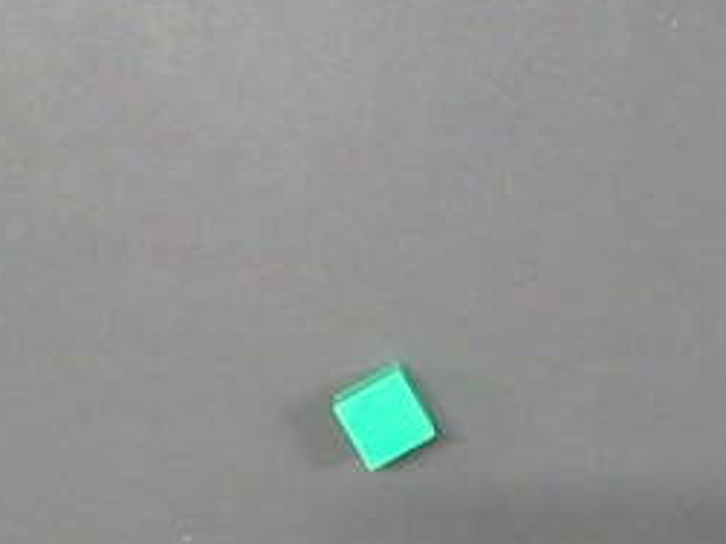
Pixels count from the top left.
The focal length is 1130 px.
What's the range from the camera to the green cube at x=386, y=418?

The green cube at x=386, y=418 sits about 522 millimeters away.

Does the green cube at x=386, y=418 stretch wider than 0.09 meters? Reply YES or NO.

NO

